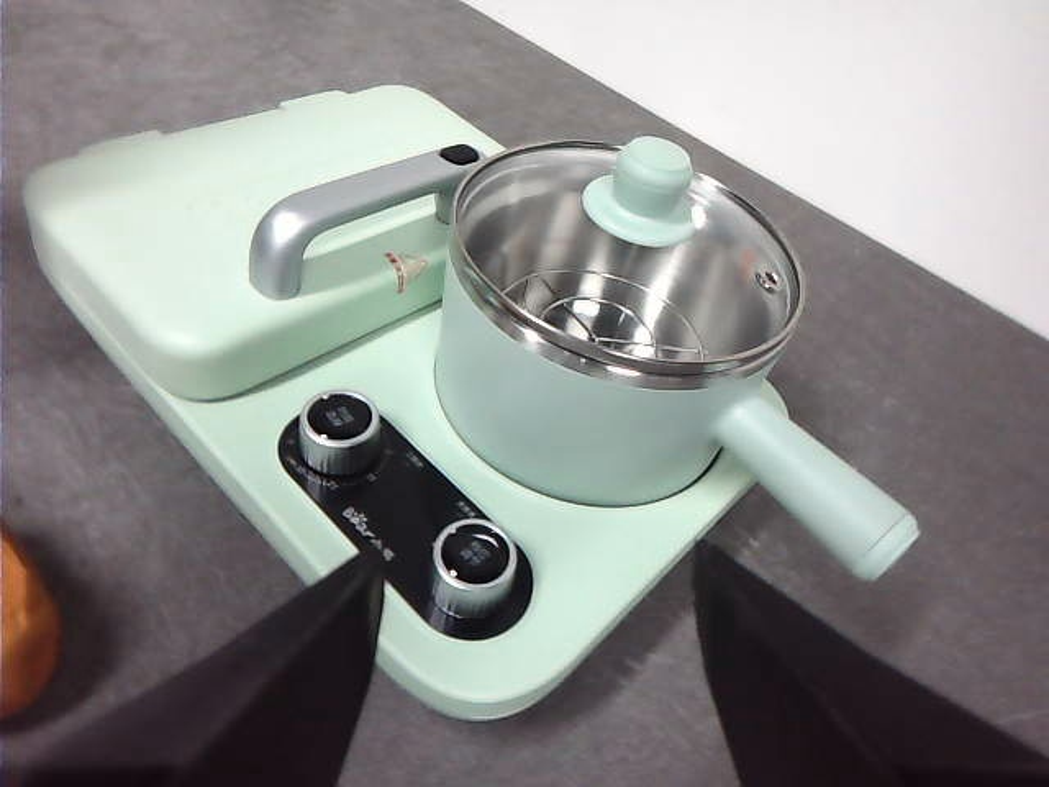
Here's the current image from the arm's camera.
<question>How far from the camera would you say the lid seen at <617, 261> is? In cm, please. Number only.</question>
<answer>35.0</answer>
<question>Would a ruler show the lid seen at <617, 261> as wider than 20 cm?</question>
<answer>no</answer>
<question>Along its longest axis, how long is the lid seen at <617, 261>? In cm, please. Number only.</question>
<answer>15.4</answer>
